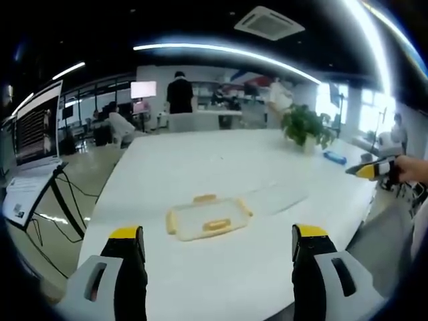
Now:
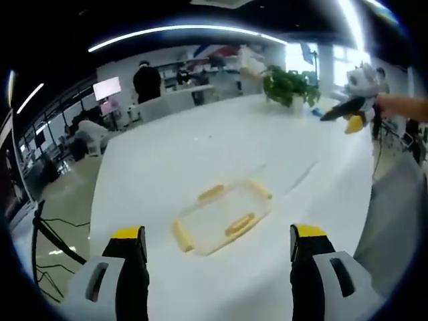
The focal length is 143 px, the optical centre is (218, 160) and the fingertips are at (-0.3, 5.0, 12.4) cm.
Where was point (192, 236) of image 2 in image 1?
[178, 224]
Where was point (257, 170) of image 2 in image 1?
[249, 193]
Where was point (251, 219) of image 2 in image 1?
[227, 225]
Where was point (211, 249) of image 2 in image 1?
[189, 238]
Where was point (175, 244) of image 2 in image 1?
[164, 227]
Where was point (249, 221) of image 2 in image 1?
[225, 226]
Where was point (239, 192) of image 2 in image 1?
[227, 205]
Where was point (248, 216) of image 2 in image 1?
[225, 220]
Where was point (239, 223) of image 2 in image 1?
[216, 223]
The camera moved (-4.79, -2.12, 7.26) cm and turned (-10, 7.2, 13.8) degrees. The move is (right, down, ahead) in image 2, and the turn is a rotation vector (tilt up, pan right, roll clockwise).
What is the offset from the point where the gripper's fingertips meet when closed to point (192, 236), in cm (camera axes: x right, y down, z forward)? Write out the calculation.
Same point in image 1: (178, 224)
Lens distortion: large, but it mostly cancels out here
With the camera's turn undone = (178, 224) rotated by (10, -7.2, -13.8) degrees = (175, 207)
Shift in y = 207 - 236 = -29 px
Pixels from centre = 207 - 160 = 47 px
Depth = (focal length * move down - pixels from centre * move ahead) / shift = (143 * (-2.12) - 47 * 7.26) / (-29) = (-303.16 - 341.22) / (-29) = -644.38 / (-29) = 22.2 cm
Right of the camera ≈ -4.4 cm
Down from the camera ≈ 13.3 cm
Offset = (right, down, depth) - fingertips = (-4.4, 13.3, 22.2) - (-0.3, 5.0, 12.4) = (-4.1, 8.3, 9.8) cm
Between the fingers? no
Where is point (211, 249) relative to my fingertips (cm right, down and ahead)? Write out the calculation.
Same point in image 1: (189, 238)
Lens distortion: large, but it mostly cancels out here
With the camera's turn undone = (189, 238) rotated by (10, -7.2, -13.8) degrees = (189, 216)
Shift in y = 216 - 249 = -33 px
Pixels from centre = 216 - 160 = 56 px
Depth = (focal length * move down - pixels from centre * move ahead) / shift = (143 * (-2.12) - 56 * 7.26) / (-33) = (-303.16 - 406.56) / (-33) = -709.72 / (-33) = 21.5 cm
Right of the camera ≈ -1.2 cm
Down from the camera ≈ 15.7 cm
Offset = (right, down, depth) - fingertips = (-1.2, 15.7, 21.5) - (-0.3, 5.0, 12.4) = (-0.9, 10.7, 9.1) cm
Between the fingers? no
